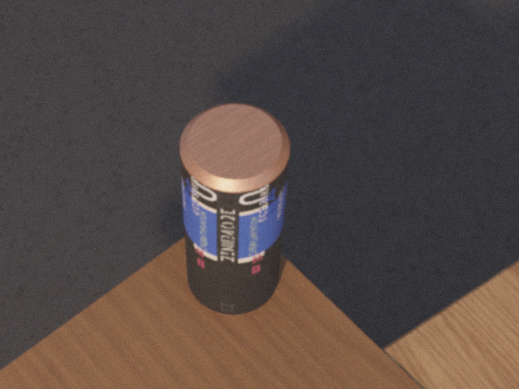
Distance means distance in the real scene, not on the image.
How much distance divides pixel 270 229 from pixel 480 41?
1251 millimetres

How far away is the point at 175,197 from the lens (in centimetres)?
150.1

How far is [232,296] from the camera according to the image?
564 mm

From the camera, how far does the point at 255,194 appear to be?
485 millimetres

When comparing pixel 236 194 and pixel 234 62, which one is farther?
pixel 234 62

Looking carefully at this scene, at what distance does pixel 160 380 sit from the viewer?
56.5 cm

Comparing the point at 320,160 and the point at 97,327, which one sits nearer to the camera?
the point at 97,327

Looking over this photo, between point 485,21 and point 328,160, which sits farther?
point 485,21

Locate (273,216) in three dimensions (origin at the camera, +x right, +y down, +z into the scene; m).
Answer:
(0.007, 0.011, 0.513)

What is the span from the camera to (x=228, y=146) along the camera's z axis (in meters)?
0.489

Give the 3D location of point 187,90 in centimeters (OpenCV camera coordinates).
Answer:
(-11.3, -16.3, 161.4)

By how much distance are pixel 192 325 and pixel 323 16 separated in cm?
119.4

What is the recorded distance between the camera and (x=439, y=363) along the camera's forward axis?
1.895ft

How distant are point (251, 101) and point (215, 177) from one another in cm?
113.4

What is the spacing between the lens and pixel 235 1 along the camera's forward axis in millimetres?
1724

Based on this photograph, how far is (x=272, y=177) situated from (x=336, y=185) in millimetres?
1044

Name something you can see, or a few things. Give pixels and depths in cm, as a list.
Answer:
- can (233, 206): 48.9 cm

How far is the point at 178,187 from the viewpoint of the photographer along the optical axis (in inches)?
59.47
